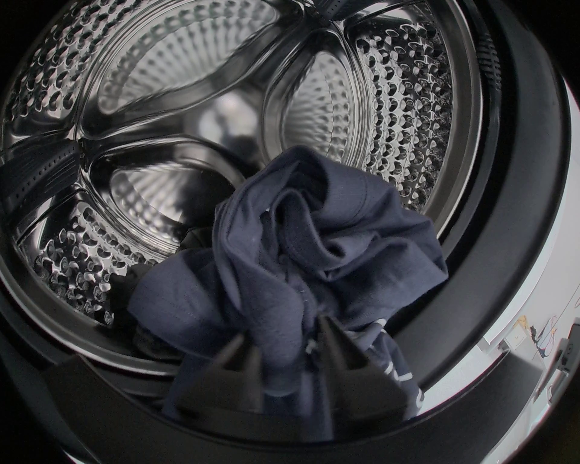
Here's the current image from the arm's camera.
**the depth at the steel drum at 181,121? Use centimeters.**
14.2

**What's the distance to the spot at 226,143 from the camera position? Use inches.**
7.0

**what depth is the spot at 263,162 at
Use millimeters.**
208

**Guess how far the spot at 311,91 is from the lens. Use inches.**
7.1

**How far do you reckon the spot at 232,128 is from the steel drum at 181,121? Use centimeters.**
6.7

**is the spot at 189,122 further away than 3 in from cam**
yep

